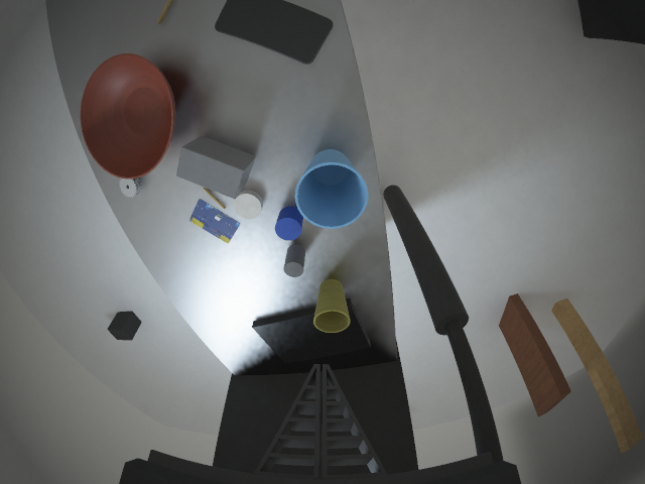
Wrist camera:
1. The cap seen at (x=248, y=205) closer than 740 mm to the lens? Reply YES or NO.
YES
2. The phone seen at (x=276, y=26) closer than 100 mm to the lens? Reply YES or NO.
NO
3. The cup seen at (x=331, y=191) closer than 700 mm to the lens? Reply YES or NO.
YES
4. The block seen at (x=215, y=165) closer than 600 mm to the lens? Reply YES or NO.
YES
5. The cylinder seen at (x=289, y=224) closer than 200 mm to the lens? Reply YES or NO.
NO
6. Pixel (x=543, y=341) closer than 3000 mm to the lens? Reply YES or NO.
YES
